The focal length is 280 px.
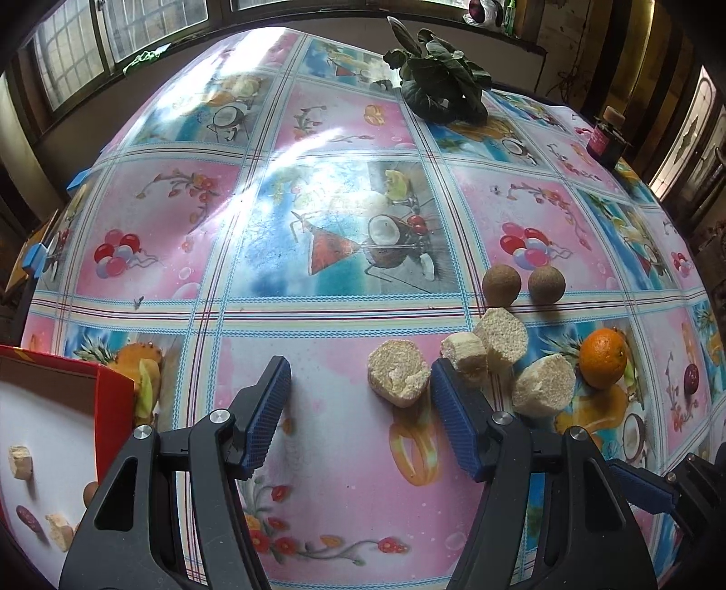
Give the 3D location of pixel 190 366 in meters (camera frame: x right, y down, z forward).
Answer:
(-0.088, 0.036, 0.123)

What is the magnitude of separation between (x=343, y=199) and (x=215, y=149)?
0.128 m

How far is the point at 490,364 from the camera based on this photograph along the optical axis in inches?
4.44

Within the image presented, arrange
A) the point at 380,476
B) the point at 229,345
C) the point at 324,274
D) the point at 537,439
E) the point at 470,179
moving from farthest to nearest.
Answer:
the point at 470,179 → the point at 324,274 → the point at 229,345 → the point at 380,476 → the point at 537,439

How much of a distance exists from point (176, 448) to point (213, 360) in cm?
6.7

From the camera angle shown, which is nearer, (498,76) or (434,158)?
(434,158)

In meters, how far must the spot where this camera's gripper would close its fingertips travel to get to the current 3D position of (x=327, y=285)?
0.047

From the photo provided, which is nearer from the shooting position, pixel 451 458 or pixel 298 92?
pixel 451 458

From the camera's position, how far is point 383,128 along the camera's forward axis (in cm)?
23.9

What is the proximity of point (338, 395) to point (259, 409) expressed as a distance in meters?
0.044

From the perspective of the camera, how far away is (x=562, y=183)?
0.693 ft

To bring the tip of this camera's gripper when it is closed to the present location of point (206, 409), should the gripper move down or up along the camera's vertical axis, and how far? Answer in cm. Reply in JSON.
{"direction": "down", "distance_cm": 2.0}

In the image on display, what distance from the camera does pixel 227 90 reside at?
209mm

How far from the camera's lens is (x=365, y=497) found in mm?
96

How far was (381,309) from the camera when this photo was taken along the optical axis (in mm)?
140

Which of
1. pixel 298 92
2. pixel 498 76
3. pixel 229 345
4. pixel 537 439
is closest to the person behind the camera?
pixel 537 439

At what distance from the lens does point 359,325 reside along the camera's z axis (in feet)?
0.447

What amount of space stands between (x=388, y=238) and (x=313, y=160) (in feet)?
0.333

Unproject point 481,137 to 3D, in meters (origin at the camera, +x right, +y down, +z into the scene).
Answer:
(0.129, -0.169, 0.243)

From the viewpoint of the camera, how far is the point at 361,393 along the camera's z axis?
0.393 feet

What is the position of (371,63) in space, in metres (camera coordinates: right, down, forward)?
(0.018, -0.344, 0.306)

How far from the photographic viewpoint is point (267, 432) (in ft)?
0.280

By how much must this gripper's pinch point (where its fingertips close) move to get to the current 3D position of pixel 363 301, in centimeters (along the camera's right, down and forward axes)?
(0.2, -3.2, 1.2)

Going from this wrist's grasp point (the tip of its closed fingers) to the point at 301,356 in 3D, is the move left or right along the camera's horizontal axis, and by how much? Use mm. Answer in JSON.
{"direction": "left", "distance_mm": 27}

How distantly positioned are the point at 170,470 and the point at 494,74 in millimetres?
1445

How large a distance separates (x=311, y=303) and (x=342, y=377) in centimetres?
4.1

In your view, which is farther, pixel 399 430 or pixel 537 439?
pixel 399 430
